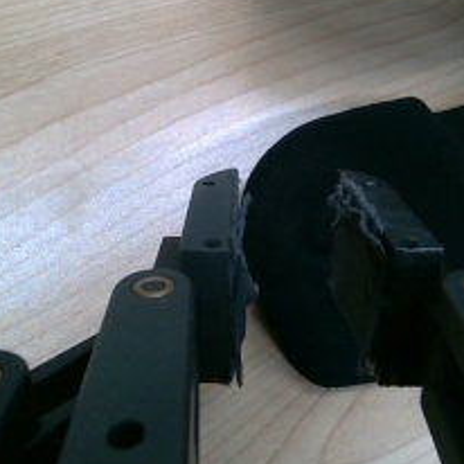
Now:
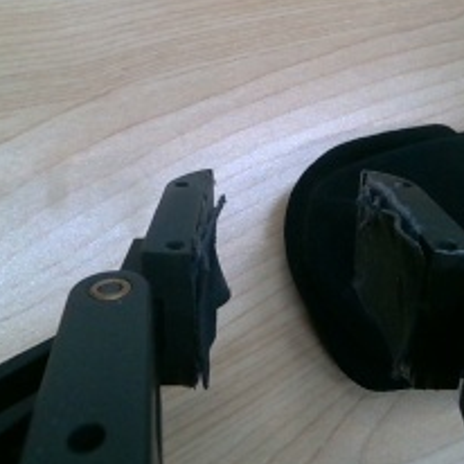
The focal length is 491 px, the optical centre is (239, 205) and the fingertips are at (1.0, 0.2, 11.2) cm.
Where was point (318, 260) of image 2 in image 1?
[272, 252]
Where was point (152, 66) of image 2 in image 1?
[90, 49]
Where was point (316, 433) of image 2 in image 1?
[274, 434]
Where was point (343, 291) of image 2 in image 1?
[304, 288]
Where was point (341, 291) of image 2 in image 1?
[301, 288]
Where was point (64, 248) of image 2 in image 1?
out of view
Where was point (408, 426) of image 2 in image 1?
[371, 423]
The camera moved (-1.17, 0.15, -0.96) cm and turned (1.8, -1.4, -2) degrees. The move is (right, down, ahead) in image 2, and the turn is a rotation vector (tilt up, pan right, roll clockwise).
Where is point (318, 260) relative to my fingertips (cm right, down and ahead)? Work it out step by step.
Match in image 1: (272, 252)
Lens distortion: small
Corrected for the turn = (272, 252) rotated by (-1.8, 1.4, 2) degrees = (282, 269)
Shift in x = 282 - 318 = -36 px
Pixels from centre = 282 - 239 = 43 px
Depth = (focal length * move right - pixels from centre * move ahead) / shift = (491 * (-1.17) - 43 * (-0.96)) / (-36) = (-574.47 - (-41.28)) / (-36) = -533.19 / (-36) = 14.8 cm
Right of the camera = (x - centre x) * depth / focal length = (318 - 239) * 14.8 / 491 = 2.4 cm
Down from the camera = (y - centre y) * depth / focal length = (260 - 205) * 14.8 / 491 = 1.7 cm
From the fingertips = (right, down, depth) - fingertips = (2.4, 1.7, 14.8) - (1.0, 0.2, 11.2) = (1.4, 1.5, 3.6) cm
If I closed now, would that point be between the fingertips? no
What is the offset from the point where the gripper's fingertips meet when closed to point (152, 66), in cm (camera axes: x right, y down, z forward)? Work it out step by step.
Match in image 1: (90, 49)
Lens distortion: small
Corrected for the turn = (90, 49) rotated by (-1.8, 1.4, 2) degrees = (110, 62)
Shift in x = 110 - 152 = -42 px
Pixels from centre = 110 - 239 = -129 px
Depth = (focal length * move right - pixels from centre * move ahead) / shift = (491 * (-1.17) - (-129) * (-0.96)) / (-42) = (-574.47 - 123.84) / (-42) = -698.31 / (-42) = 16.6 cm
Right of the camera = (x - centre x) * depth / focal length = (152 - 239) * 16.6 / 491 = -2.9 cm
Down from the camera = (y - centre y) * depth / focal length = (66 - 205) * 16.6 / 491 = -4.7 cm
From the fingertips = (right, down, depth) - fingertips = (-2.9, -4.7, 16.6) - (1.0, 0.2, 11.2) = (-3.9, -4.9, 5.4) cm
If I closed now, would that point be between the fingertips? no
